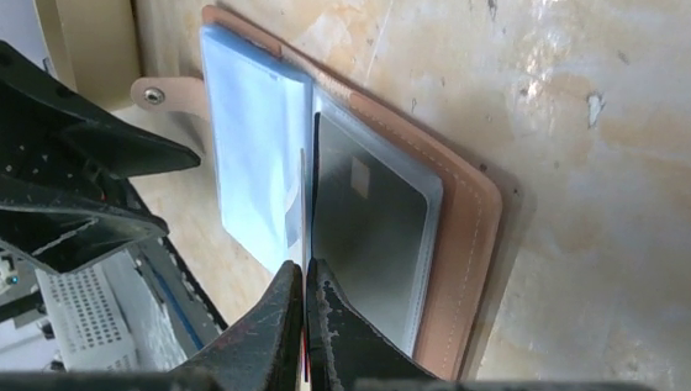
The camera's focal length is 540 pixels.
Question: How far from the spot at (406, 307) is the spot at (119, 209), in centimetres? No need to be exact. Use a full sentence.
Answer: The real-world distance between the spot at (119, 209) and the spot at (406, 307) is approximately 17 centimetres.

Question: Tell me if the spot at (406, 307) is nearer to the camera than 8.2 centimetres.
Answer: No

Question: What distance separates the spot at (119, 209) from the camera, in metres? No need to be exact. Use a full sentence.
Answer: The camera sees the spot at (119, 209) at a depth of 0.26 metres.

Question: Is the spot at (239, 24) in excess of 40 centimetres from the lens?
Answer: No

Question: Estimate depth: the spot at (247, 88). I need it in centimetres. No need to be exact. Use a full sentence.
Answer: From the viewpoint of this photo, the spot at (247, 88) is 19 centimetres away.

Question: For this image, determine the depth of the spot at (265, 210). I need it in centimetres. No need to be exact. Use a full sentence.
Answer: The distance between the lens and the spot at (265, 210) is 21 centimetres.

